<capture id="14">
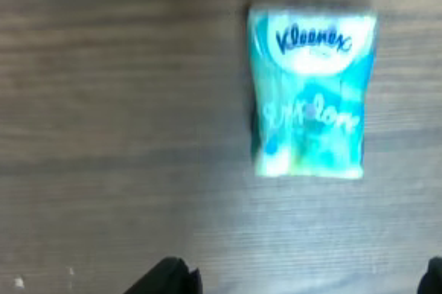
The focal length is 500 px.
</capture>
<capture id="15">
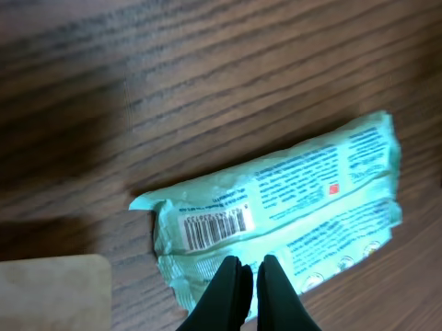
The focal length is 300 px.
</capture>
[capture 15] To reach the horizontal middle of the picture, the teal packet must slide left.
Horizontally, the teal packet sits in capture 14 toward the right.
